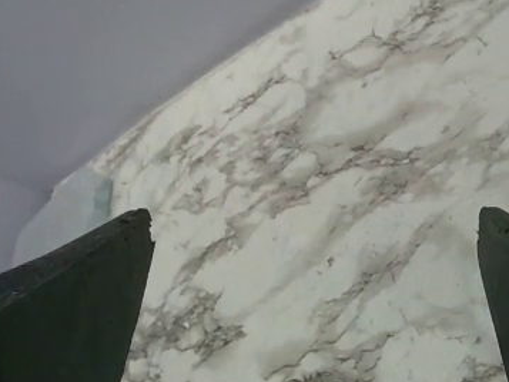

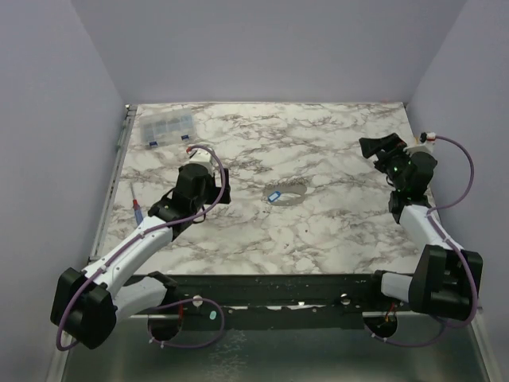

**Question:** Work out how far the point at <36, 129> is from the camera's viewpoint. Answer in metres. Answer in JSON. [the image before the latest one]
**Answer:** {"result_m": 0.876}

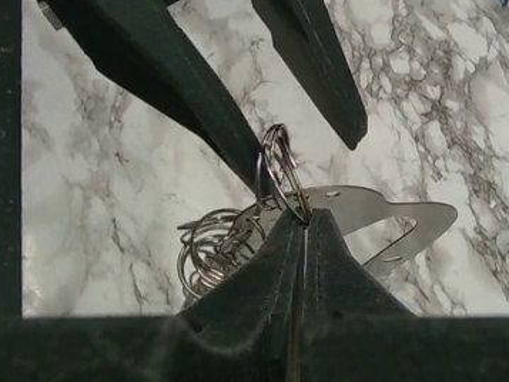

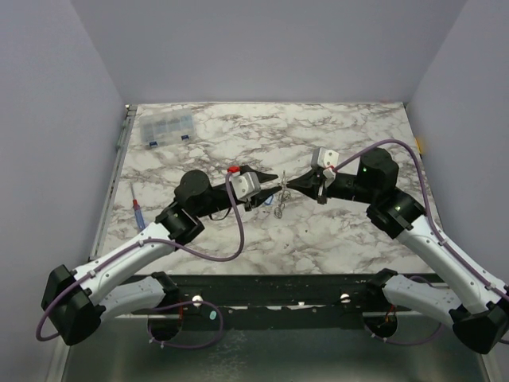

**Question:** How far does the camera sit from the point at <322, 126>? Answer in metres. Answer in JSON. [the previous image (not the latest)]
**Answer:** {"result_m": 0.520}

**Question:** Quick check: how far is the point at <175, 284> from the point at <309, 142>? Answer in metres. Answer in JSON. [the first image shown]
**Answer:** {"result_m": 0.207}

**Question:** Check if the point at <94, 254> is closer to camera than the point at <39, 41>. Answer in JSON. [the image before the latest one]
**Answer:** {"result": true}

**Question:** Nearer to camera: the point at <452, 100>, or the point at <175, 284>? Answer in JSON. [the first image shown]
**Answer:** {"result": "point at <452, 100>"}

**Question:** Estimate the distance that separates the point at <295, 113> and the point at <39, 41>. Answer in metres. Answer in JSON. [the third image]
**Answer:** {"result_m": 0.244}

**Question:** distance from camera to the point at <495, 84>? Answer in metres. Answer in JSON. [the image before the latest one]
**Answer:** {"result_m": 0.564}

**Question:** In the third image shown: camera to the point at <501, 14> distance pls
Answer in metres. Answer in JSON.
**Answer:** {"result_m": 0.613}

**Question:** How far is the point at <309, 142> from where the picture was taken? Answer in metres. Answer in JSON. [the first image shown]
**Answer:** {"result_m": 0.496}

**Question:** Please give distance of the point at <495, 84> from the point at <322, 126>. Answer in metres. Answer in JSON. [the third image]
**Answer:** {"result_m": 0.205}

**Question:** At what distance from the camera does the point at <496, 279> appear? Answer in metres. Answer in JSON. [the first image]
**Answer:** {"result_m": 0.126}

